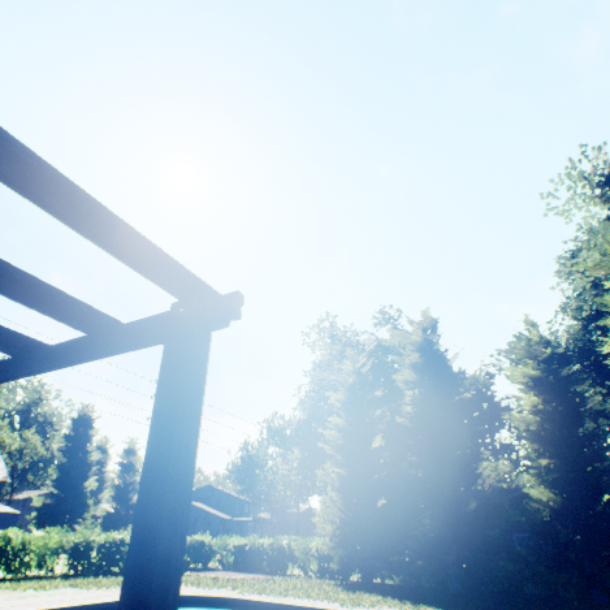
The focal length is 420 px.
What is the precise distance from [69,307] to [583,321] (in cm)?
3260

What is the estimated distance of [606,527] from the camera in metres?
15.9

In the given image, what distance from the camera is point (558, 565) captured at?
1709 cm

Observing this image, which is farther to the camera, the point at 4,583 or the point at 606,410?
the point at 606,410

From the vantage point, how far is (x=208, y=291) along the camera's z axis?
2253 millimetres

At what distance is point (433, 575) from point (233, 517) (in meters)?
54.0

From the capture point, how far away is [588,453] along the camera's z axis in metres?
19.0

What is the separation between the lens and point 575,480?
17144 millimetres

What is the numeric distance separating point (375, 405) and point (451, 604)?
1105 cm

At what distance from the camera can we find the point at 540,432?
1872cm

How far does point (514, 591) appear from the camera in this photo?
61.4 feet

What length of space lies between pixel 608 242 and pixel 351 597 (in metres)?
21.0

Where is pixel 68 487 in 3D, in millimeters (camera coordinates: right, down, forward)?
(-26608, 20560, 43792)

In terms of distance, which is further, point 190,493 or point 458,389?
point 458,389

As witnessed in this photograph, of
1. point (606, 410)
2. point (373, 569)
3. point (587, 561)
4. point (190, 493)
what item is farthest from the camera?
point (606, 410)

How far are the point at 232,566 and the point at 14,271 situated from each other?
29219 mm

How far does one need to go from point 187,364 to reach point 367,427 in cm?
2163

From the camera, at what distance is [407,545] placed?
1853 centimetres

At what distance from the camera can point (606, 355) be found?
2846cm

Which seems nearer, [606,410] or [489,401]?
[606,410]

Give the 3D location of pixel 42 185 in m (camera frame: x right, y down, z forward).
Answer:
(-0.96, -0.43, 1.50)

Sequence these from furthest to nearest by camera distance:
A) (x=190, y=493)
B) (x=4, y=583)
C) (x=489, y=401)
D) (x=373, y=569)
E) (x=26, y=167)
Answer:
1. (x=489, y=401)
2. (x=373, y=569)
3. (x=4, y=583)
4. (x=190, y=493)
5. (x=26, y=167)

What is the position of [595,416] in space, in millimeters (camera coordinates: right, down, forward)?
(22815, 9070, 33653)
